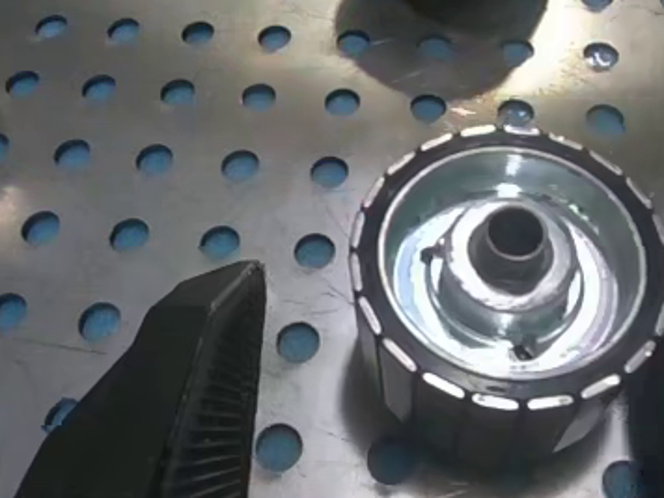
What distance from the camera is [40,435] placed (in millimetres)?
107

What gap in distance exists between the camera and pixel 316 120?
0.131 meters

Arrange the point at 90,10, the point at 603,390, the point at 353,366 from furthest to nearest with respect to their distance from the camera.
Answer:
the point at 90,10 → the point at 353,366 → the point at 603,390

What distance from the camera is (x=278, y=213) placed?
12.1 cm

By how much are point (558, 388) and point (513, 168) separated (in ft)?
0.100

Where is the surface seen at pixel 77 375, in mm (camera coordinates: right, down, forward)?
(-38, 19, 111)

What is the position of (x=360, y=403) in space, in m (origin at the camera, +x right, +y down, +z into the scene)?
(0.004, 0.022, 0.104)

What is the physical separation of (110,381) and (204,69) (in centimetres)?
7.8

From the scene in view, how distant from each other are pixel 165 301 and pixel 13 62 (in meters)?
0.078

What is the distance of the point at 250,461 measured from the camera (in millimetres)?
99

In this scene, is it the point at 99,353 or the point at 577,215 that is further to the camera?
the point at 99,353

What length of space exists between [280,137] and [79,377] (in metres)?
0.052

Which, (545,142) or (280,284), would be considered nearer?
(545,142)

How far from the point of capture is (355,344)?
0.108m

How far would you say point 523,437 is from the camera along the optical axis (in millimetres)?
85

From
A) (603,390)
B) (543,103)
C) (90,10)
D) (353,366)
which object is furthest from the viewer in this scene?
(90,10)

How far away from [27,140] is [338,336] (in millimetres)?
71

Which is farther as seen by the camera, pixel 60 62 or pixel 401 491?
pixel 60 62

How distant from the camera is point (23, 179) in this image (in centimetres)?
13.1

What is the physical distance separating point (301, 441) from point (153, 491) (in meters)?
0.041

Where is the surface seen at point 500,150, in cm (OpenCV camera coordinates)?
(2.2, -1.3, 9.5)

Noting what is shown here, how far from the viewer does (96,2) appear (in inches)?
6.03

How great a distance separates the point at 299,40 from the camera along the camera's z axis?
0.463 ft
